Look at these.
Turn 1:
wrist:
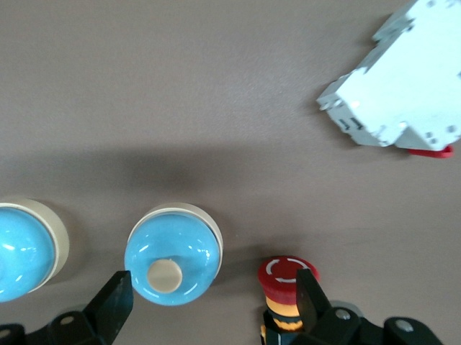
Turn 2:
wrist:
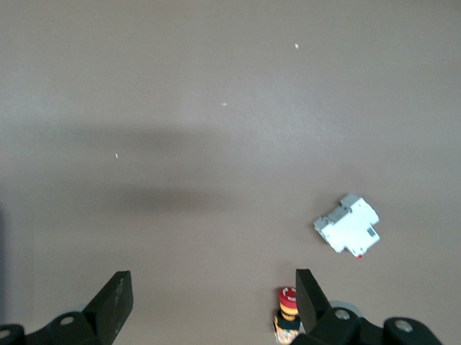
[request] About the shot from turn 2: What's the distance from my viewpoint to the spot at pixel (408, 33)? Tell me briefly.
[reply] Approximately 386 mm.
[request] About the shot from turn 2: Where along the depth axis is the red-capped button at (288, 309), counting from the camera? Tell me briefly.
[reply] Estimated at 407 mm.
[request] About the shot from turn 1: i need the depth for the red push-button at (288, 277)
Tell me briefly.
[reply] Its depth is about 171 mm.
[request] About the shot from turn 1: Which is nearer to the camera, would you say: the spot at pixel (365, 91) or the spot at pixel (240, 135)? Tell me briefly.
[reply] The closer one is the spot at pixel (365, 91).
